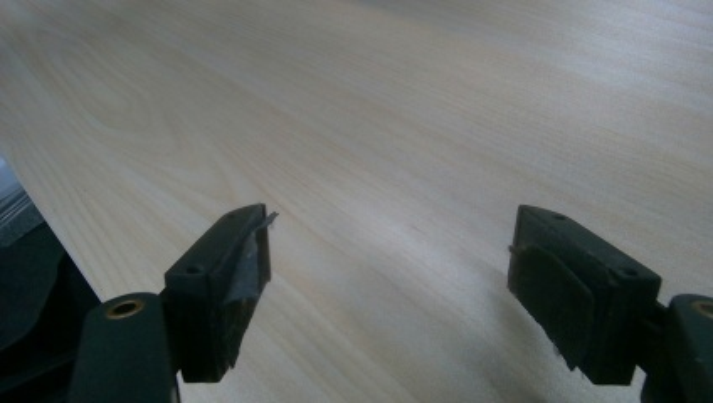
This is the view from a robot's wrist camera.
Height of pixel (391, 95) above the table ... 0 centimeters.
